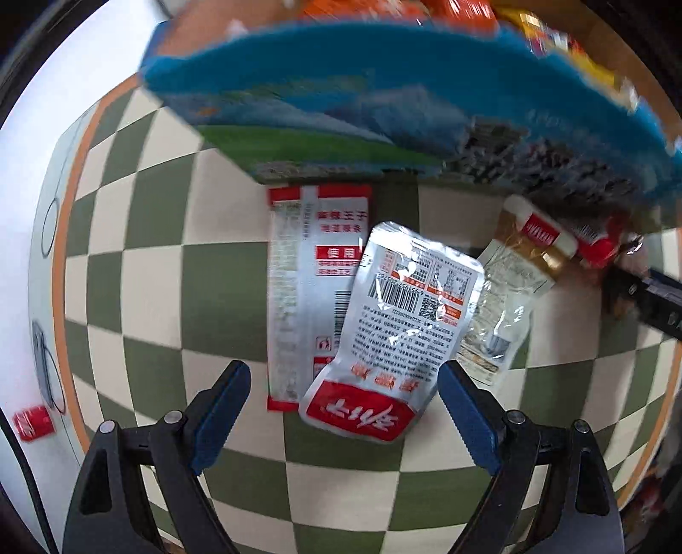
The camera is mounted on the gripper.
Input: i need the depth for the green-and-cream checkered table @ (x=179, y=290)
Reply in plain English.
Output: From the viewpoint of this photo, the green-and-cream checkered table @ (x=179, y=290) is 15.0 centimetres away.
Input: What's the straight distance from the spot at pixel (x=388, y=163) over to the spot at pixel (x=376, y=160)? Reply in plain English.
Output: distance from the spot at pixel (x=388, y=163) to the spot at pixel (x=376, y=160) is roughly 0.7 centimetres
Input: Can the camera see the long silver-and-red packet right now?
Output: Yep.
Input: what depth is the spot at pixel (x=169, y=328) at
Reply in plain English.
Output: The range from the camera to the spot at pixel (x=169, y=328) is 15.1 centimetres.
